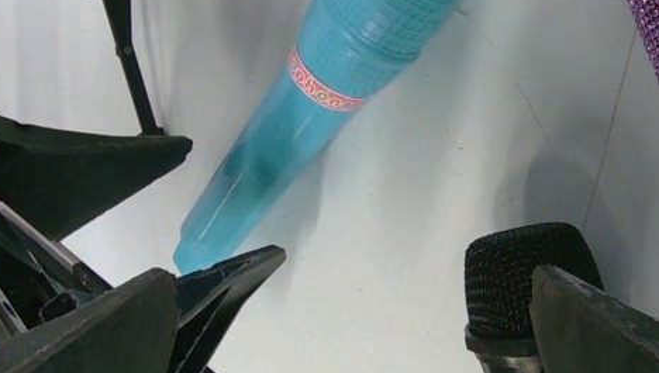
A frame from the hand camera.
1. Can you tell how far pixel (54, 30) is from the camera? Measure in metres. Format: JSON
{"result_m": 0.450}
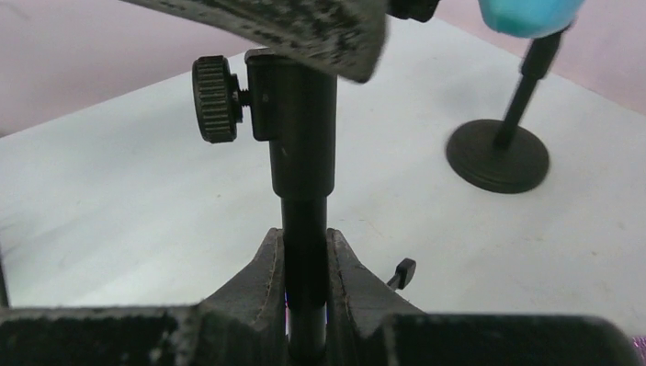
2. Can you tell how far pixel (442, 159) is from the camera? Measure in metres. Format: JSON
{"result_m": 0.453}
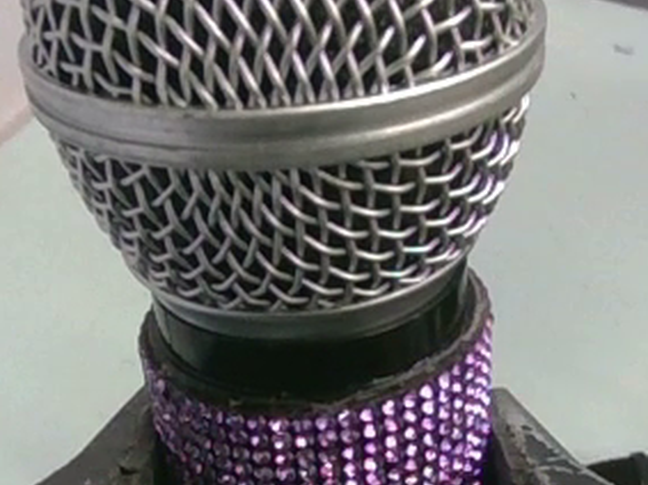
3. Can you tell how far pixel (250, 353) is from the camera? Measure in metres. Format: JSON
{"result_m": 0.102}
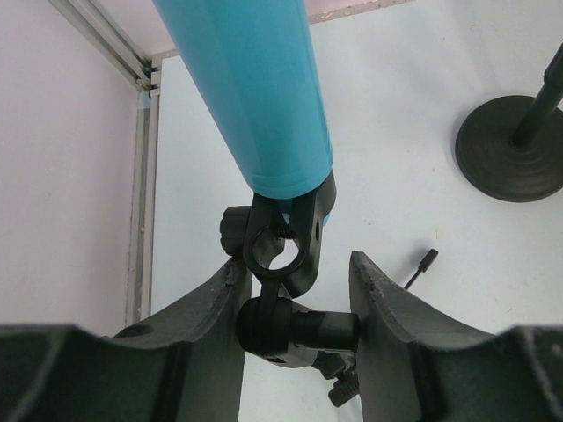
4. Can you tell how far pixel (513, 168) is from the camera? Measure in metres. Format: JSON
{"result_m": 0.337}
